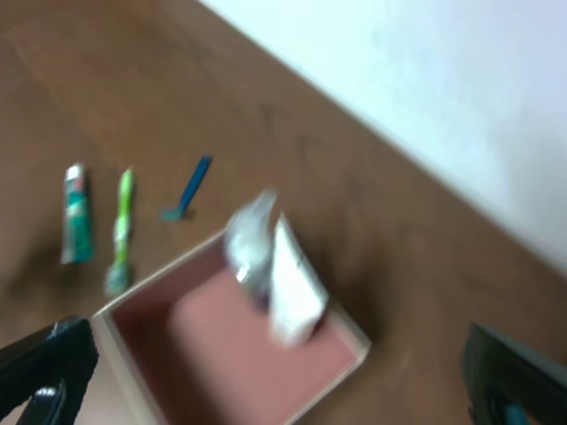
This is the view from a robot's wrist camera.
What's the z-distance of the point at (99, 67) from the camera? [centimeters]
68.1 centimeters or so.
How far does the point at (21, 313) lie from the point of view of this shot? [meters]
0.463 meters or so.
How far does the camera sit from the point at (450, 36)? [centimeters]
Looks like 42.0 centimeters.
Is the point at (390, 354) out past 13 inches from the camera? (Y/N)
Y
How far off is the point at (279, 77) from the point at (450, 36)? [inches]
Looks like 12.6 inches.
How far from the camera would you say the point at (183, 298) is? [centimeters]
Estimated at 47.6 centimeters.
